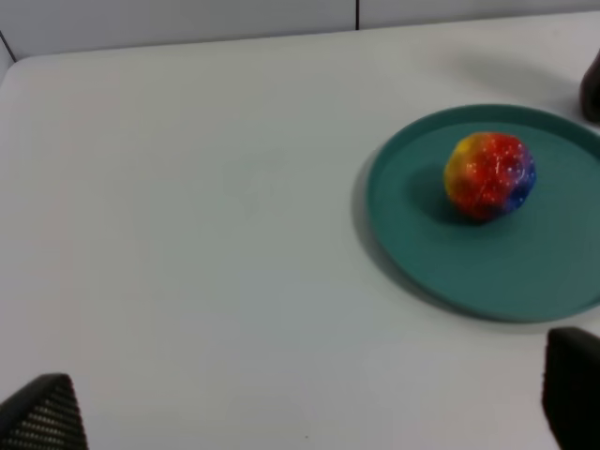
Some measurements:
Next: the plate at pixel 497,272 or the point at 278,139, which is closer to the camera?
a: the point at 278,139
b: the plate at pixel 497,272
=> b
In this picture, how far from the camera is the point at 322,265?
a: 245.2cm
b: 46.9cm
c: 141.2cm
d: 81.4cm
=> b
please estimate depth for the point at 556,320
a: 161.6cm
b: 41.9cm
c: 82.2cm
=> b
